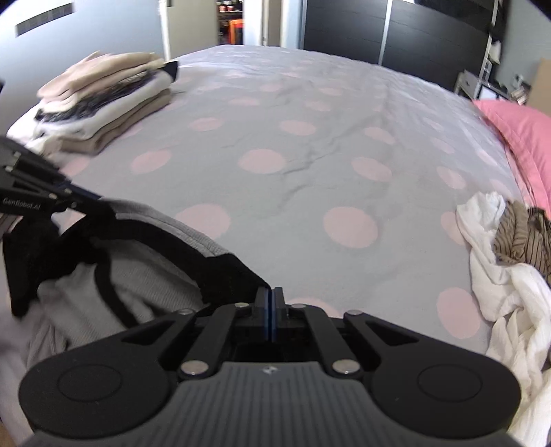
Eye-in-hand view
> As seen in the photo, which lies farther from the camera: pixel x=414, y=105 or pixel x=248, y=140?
Pixel x=414, y=105
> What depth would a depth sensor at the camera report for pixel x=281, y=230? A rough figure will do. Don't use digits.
Thirty-one centimetres
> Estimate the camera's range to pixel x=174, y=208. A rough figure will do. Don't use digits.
Thirty-three centimetres
